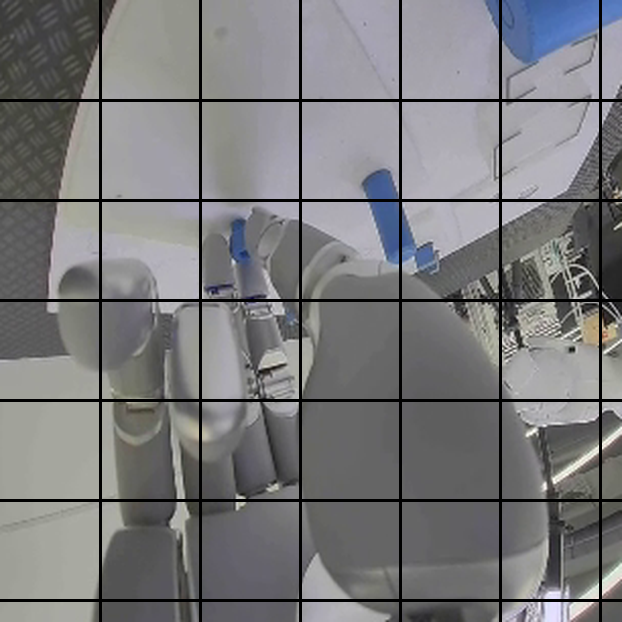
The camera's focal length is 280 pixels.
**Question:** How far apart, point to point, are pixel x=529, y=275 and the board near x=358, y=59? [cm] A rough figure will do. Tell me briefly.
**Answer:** Roughly 300 centimeters in a straight line.

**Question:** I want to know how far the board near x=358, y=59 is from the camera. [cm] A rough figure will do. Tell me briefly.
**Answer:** Roughly 8 centimeters.

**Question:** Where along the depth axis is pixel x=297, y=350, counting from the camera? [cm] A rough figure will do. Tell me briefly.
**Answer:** The camera is 113 centimeters from pixel x=297, y=350.

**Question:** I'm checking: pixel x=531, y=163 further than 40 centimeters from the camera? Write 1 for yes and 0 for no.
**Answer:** 0

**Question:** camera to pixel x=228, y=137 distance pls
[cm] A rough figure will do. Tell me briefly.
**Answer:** Maybe 9 centimeters.

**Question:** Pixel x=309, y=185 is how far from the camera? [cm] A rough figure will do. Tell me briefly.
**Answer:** Estimated at 13 centimeters.

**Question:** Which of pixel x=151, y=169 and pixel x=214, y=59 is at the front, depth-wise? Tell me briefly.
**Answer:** Looks like pixel x=214, y=59.

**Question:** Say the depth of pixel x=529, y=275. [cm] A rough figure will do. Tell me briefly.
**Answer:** 216 centimeters, roughly.

